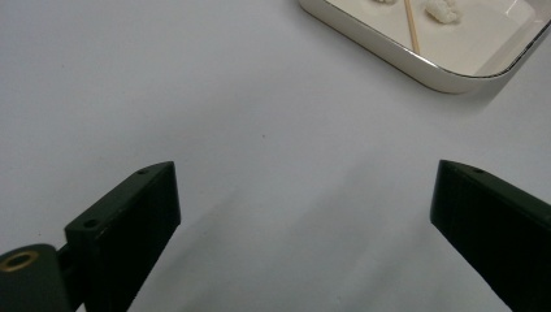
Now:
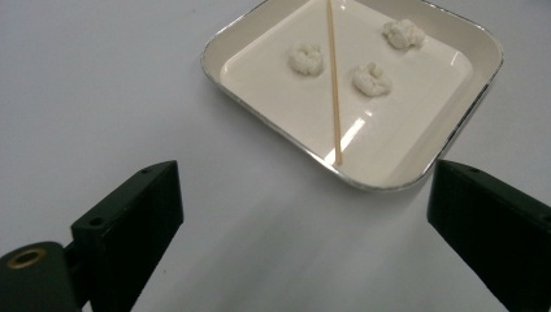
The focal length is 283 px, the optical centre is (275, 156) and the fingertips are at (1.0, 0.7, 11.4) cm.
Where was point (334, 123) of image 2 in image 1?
[411, 36]
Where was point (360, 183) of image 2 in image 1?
[450, 71]
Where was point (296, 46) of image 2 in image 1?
out of view
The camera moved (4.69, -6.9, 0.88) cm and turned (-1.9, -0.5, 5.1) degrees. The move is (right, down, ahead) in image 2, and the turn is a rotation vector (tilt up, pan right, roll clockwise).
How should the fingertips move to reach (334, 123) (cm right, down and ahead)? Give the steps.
Same point in image 1: (411, 36)
Lens distortion: small
With the camera's turn undone = (411, 36) rotated by (1.9, 0.5, -5.1) degrees = (404, 12)
Parallax in y = 12 − 123 = -111 px
Pixels from centre = 12 − 156 = -144 px
Depth = (focal length × move down − pixels from centre × move ahead) / parallax = (283 × (-6.9) − (-144) × 0.88) / (-111) = (-1952.7 − (-126.72)) / (-111) = -1825.98 / (-111) = 16.5 cm
Right of the camera = (x − centre x) × depth / focal length = (334 − 275) × 16.5 / 283 = 3.4 cm
Down from the camera = (y − centre y) × depth / focal length = (123 − 156) × 16.5 / 283 = -1.9 cm
From the fingertips = (right, down, depth) − fingertips = (3.4, -1.9, 16.5) − (1.0, 0.7, 11.4) = (2.4, -2.6, 5.1) cm
Is that point where the fingertips would close? no
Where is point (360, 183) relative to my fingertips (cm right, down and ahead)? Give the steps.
Same point in image 1: (450, 71)
Lens distortion: small
With the camera's turn undone = (450, 71) rotated by (1.9, 0.5, -5.1) degrees = (447, 45)
Parallax in y = 45 − 183 = -138 px
Pixels from centre = 45 − 156 = -111 px
Depth = (focal length × move down − pixels from centre × move ahead) / parallax = (283 × (-6.9) − (-111) × 0.88) / (-138) = (-1952.7 − (-97.68)) / (-138) = -1855.02 / (-138) = 13.4 cm
Right of the camera = (x − centre x) × depth / focal length = (360 − 275) × 13.4 / 283 = 4.0 cm
Down from the camera = (y − centre y) × depth / focal length = (183 − 156) × 13.4 / 283 = 1.3 cm
From the fingertips = (right, down, depth) − fingertips = (4.0, 1.3, 13.4) − (1.0, 0.7, 11.4) = (3.0, 0.6, 2.0) cm
Is that point where the fingertips would close? no
